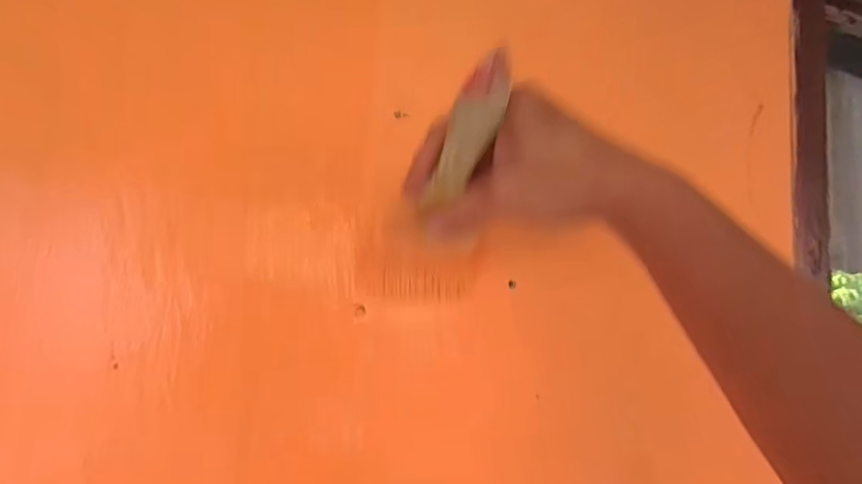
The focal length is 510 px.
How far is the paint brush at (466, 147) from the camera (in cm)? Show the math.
Edges: (494, 49), (445, 297)
Physical size parallel to the image plane ≈ 14.9 cm
Size in the image = √((494 - 445)² + (297 - 49)²) = 253 px
Distance = focal length · physical size / size in the image = 510 · 14.9 / 253 = 30.0 cm
